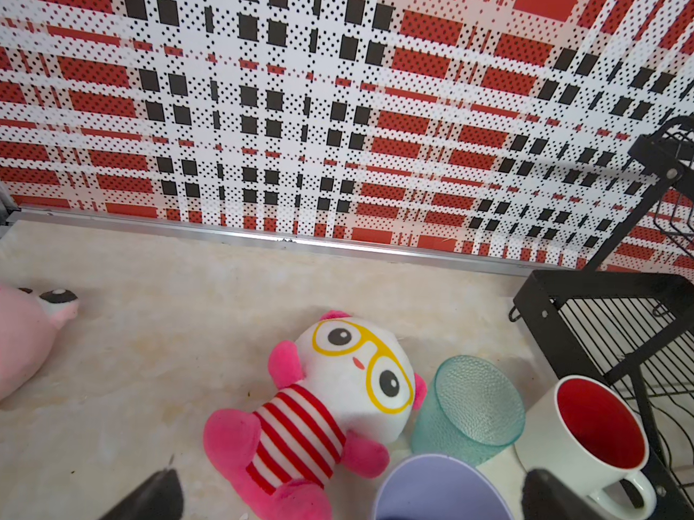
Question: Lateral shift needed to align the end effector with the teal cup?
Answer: right 9.8 cm

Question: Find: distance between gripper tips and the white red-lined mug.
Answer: 37.3 cm

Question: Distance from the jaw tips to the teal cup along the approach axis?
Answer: 14.9 cm

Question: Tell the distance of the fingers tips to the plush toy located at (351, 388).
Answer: 20.8 cm

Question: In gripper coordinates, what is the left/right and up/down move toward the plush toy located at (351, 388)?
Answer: right 0.3 cm and down 12.0 cm

